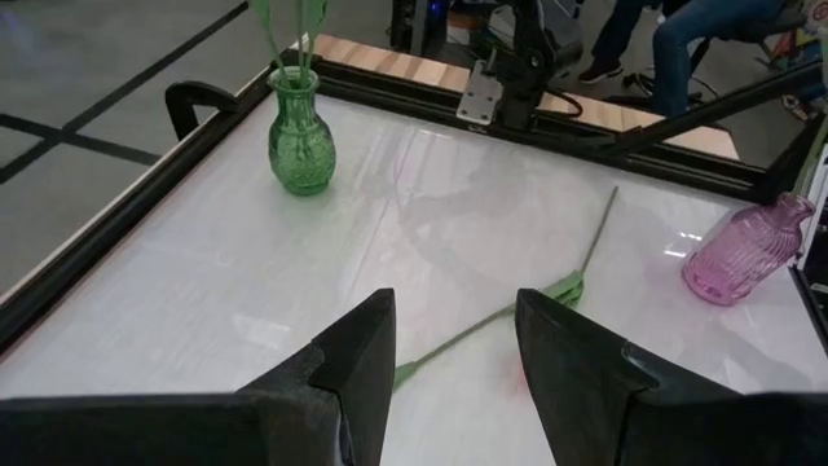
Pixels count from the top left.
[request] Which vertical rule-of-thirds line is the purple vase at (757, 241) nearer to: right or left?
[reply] Right
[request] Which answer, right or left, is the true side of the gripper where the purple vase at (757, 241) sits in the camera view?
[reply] Right
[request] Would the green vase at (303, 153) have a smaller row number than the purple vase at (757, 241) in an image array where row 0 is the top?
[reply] Yes
